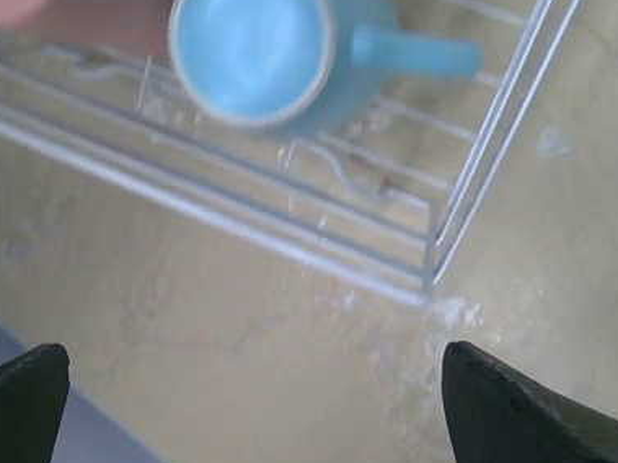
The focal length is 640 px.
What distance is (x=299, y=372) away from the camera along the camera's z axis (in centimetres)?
41.3

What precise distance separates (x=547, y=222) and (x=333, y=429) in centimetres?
19.1

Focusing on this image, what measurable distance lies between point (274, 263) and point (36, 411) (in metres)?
0.27

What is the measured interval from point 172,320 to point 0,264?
0.426ft

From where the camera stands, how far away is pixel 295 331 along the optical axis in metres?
0.41

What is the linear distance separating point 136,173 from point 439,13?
7.88 inches

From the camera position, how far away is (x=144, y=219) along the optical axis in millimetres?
403

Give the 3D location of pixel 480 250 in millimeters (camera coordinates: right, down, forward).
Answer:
(98, 11, 369)

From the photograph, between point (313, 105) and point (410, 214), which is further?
point (410, 214)

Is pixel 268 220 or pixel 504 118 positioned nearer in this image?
pixel 504 118

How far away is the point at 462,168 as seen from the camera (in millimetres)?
356

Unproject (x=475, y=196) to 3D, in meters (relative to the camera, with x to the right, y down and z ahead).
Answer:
(0.092, -0.019, 0.359)

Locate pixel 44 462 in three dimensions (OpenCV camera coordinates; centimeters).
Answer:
(-5.8, 5.0, 13.3)

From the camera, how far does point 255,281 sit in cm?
40.1

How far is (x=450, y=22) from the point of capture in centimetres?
33.9

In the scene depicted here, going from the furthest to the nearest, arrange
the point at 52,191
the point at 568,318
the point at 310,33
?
the point at 52,191, the point at 568,318, the point at 310,33

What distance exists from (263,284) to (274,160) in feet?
0.26

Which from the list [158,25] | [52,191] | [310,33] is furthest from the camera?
[52,191]

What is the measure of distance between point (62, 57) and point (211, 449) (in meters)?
0.28

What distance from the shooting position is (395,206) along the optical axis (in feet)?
1.22

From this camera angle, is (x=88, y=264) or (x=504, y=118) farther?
(x=88, y=264)

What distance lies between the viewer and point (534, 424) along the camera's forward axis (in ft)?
0.32

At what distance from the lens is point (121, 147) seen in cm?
39.3
